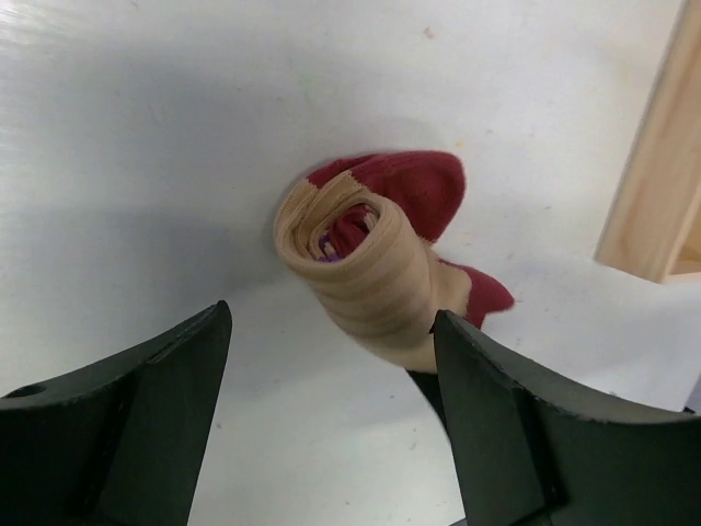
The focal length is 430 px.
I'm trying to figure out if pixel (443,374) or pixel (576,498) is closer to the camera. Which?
Pixel (576,498).
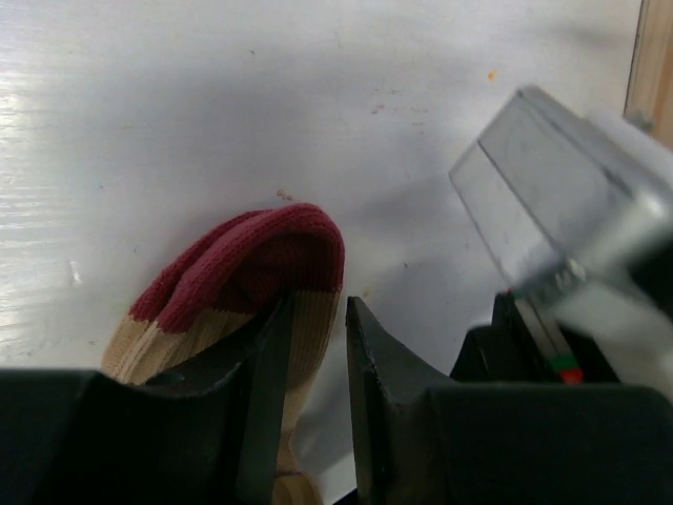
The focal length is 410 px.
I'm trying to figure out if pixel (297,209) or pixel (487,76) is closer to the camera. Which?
Pixel (297,209).
